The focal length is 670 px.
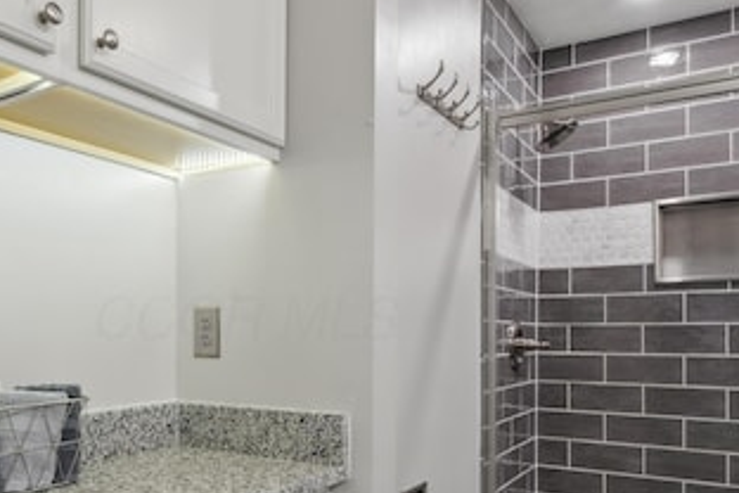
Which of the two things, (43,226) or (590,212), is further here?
(590,212)

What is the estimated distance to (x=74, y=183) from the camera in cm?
132

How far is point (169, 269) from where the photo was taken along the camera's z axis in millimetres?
1538

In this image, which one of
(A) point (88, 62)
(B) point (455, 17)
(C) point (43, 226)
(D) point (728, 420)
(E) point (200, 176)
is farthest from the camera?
(D) point (728, 420)

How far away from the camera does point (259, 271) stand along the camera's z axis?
4.74ft

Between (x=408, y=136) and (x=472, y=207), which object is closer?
(x=408, y=136)

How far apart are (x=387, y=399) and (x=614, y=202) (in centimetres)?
179

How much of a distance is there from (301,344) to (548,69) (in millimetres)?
2122

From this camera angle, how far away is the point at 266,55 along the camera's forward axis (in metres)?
1.40

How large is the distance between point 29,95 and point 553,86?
96.7 inches

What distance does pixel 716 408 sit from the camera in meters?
2.65

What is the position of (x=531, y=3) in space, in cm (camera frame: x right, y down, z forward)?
(55, -86, 268)

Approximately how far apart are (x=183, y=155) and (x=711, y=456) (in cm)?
224

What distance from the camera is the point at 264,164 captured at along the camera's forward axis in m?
1.47

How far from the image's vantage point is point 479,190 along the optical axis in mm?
2280

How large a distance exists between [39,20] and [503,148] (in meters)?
1.79

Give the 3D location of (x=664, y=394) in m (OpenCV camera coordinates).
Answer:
(1.07, 0.57, 2.72)

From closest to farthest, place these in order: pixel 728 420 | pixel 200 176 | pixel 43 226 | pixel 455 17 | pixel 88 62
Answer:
1. pixel 88 62
2. pixel 43 226
3. pixel 200 176
4. pixel 455 17
5. pixel 728 420

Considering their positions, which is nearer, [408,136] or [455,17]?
[408,136]

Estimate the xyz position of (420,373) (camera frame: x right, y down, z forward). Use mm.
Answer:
(120, 331, 1762)

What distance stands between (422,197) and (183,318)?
0.71 m

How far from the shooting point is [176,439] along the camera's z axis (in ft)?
4.82

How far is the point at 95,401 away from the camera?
1.31 m
